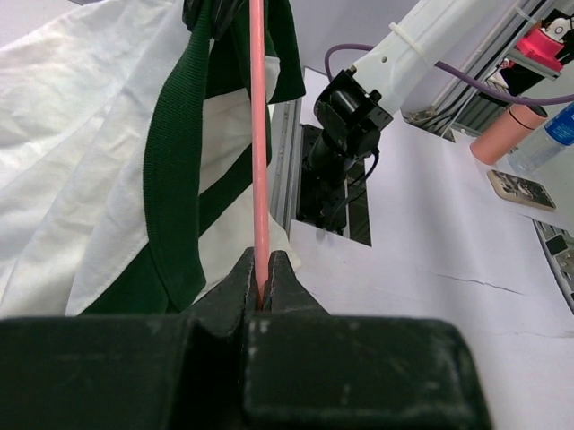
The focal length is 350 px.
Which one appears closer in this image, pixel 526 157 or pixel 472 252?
pixel 472 252

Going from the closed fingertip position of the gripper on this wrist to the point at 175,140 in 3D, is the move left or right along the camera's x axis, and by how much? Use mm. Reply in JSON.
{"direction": "left", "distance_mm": 40}

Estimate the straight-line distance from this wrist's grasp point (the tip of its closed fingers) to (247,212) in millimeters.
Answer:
279

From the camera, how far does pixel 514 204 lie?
0.696 meters

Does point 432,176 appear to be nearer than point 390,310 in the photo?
No

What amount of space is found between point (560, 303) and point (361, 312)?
15.38 inches

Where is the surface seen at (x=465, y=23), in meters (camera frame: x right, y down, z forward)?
(0.192, -0.201, 0.360)

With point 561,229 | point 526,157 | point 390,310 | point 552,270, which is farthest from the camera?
point 526,157

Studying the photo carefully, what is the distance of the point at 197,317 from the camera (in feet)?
0.253

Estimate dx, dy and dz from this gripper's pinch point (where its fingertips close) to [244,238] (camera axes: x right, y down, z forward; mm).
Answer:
(-35, 6, 252)

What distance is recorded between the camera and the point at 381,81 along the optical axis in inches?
15.53

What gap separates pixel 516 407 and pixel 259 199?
47.5 centimetres

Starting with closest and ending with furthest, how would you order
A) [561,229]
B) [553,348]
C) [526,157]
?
1. [553,348]
2. [561,229]
3. [526,157]

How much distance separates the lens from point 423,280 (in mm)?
481

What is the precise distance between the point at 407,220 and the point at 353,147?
0.603 feet

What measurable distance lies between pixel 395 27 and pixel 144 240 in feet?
1.156

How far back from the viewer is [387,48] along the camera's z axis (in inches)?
15.16

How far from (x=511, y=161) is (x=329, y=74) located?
1.613ft

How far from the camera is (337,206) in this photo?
0.490 metres

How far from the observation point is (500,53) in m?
0.634

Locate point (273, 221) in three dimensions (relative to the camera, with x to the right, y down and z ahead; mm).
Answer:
(-8, 4, 434)

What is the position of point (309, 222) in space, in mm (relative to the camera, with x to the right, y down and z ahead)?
(39, 6, 462)

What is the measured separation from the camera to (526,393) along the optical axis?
0.430 metres

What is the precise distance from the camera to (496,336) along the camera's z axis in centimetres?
47.1

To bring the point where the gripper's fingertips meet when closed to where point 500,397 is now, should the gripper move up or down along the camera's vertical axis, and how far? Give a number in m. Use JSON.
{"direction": "down", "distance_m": 0.195}

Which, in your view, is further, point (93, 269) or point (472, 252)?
point (472, 252)

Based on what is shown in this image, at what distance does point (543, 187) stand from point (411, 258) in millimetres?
501
